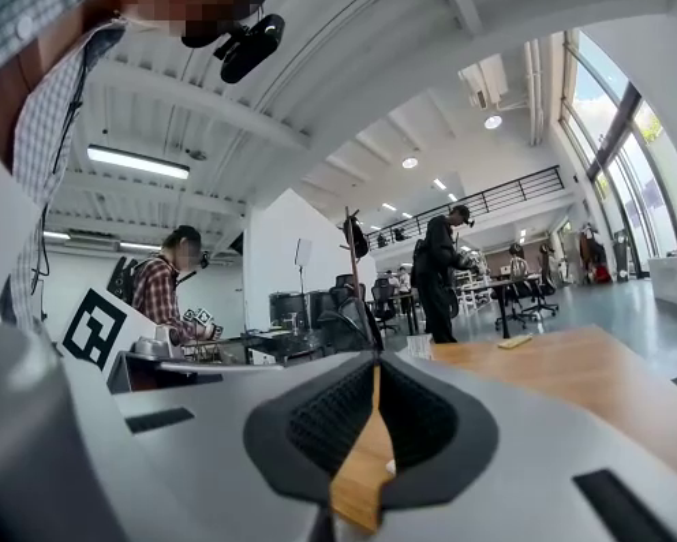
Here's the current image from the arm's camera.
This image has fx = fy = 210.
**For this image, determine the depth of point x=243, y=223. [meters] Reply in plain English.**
I'd estimate 3.58 metres.

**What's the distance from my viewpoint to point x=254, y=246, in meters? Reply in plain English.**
It's 3.38 metres away.

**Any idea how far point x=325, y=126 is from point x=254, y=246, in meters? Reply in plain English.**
I get 2.24 metres.

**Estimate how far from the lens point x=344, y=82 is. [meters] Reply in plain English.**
It's roughly 1.43 metres from the lens.

